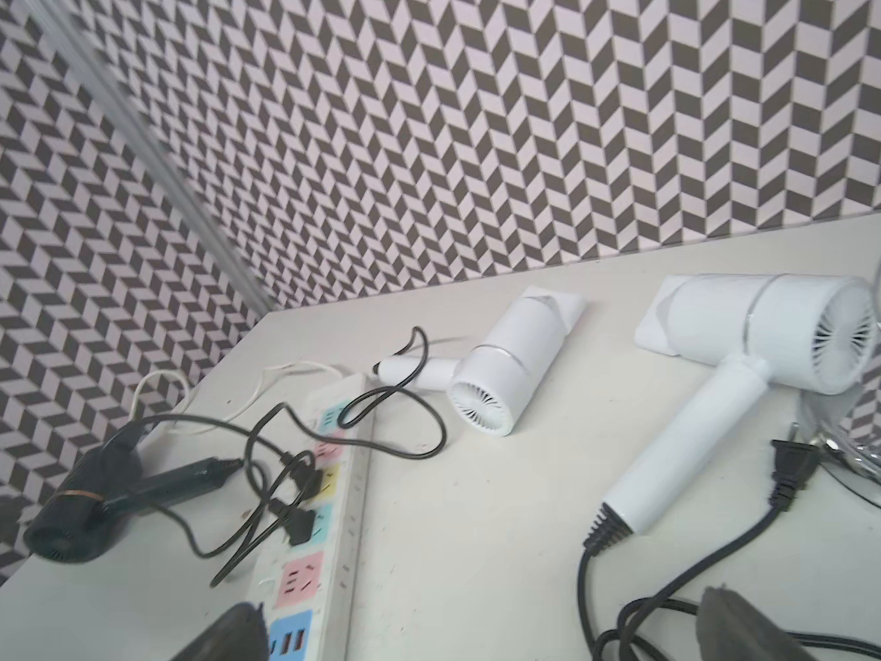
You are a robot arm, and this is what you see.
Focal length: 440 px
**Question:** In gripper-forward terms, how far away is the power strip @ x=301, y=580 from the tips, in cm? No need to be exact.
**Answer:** 16

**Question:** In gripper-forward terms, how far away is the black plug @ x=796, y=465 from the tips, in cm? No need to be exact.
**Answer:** 14

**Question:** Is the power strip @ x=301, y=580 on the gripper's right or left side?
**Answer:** left

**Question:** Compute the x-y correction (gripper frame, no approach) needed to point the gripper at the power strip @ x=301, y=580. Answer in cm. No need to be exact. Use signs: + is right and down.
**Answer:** (-11, 19)

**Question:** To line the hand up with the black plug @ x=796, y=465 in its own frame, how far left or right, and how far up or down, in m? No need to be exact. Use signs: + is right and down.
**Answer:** (0.20, 0.08)

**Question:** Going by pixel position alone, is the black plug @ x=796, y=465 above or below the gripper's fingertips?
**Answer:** above

